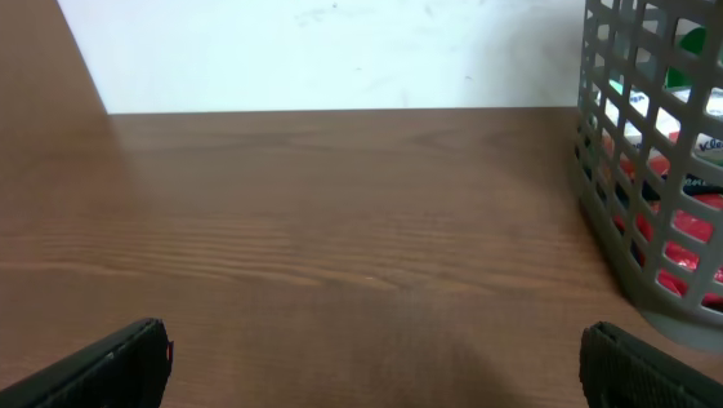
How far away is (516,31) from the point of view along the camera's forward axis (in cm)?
53.1

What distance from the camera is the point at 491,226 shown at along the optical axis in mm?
379

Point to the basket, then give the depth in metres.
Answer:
(630, 239), 0.277 metres

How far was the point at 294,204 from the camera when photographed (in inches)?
17.26

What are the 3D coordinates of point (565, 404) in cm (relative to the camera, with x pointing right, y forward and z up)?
(11.9, 24.1, -11.7)

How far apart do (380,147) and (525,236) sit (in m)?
0.22

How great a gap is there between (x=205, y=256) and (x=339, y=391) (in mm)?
188

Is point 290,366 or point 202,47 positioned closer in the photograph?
point 290,366

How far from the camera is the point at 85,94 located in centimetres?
65.8

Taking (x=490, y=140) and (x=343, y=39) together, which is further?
(x=343, y=39)

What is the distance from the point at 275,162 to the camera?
517 millimetres

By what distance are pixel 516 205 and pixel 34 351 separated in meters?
0.41

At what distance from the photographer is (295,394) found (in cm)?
26.5

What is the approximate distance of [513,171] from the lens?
17.79 inches

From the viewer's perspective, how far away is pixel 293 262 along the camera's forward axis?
14.37 inches

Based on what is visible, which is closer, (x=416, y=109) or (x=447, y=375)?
(x=447, y=375)

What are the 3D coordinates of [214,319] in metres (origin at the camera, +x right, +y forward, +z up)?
(-0.111, 0.321, -0.087)

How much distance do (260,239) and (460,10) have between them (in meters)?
0.38
